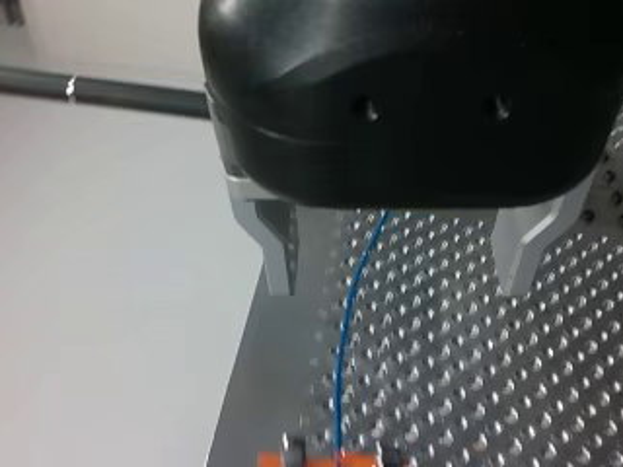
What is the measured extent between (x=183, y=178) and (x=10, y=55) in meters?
1.683

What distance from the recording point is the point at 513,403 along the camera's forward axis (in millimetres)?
355

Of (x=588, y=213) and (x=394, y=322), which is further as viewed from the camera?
(x=588, y=213)

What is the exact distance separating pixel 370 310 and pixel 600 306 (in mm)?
167

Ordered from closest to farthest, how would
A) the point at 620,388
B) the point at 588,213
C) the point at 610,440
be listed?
the point at 610,440 < the point at 620,388 < the point at 588,213

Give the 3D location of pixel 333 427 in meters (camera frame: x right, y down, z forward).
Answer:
(0.013, 0.112, 0.340)

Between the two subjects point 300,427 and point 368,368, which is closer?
point 300,427

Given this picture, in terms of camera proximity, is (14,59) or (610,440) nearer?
(610,440)

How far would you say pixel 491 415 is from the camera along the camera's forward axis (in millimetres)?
349

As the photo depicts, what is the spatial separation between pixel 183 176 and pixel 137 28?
57.12 inches

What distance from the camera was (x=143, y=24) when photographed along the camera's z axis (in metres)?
1.832

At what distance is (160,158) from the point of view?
0.585 meters

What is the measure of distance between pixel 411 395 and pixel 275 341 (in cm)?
9.4

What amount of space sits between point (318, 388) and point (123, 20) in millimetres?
1737

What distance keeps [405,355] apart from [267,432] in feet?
0.333

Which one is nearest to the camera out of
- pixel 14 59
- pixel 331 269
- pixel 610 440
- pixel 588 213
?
pixel 610 440

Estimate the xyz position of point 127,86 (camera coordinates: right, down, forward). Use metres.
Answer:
(-0.195, -0.157, 0.656)

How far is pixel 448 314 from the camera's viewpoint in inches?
15.95

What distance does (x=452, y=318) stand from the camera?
405 millimetres

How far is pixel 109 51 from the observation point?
75.29 inches

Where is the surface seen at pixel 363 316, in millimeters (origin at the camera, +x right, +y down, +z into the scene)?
(35, 57, 402)

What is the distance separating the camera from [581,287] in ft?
1.398

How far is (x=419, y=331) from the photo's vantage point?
0.393m
